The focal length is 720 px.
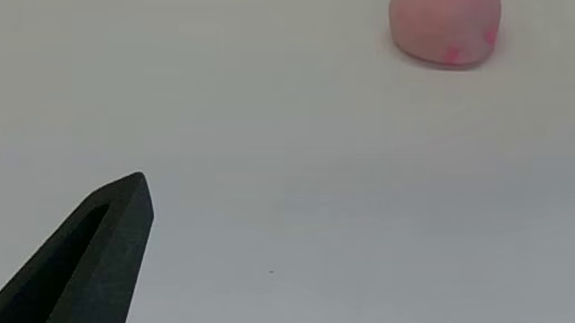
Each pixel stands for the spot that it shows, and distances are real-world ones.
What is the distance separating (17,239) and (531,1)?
0.337 metres

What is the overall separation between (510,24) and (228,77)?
176 mm

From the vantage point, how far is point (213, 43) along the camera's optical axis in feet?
1.459

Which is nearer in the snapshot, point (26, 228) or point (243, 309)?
point (243, 309)

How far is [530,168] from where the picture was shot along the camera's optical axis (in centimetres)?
34.7

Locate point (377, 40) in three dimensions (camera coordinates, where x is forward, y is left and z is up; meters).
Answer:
(0.436, -0.055, 0.073)

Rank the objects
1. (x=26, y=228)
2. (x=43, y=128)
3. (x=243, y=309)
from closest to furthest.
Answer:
1. (x=243, y=309)
2. (x=26, y=228)
3. (x=43, y=128)

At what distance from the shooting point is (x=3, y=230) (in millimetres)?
342

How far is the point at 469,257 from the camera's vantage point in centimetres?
30.9

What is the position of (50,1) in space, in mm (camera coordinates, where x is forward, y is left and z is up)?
(492, 152, 103)

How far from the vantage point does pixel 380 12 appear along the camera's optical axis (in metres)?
0.459

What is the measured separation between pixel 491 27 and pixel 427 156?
4.00 inches

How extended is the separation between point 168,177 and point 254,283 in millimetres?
82

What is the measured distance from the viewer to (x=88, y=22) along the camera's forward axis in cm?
47.0

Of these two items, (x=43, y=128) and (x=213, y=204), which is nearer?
(x=213, y=204)

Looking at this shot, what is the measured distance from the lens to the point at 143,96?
0.410 metres

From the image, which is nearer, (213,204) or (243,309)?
(243,309)

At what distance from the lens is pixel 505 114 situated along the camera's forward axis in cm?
37.9

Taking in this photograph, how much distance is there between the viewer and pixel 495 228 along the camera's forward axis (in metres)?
0.320

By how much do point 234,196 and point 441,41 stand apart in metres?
0.150

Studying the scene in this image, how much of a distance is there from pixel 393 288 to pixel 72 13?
29.4cm

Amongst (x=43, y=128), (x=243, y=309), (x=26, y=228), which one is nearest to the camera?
(x=243, y=309)

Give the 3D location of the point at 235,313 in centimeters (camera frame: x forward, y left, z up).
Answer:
(29.7, 2.1, -6.4)
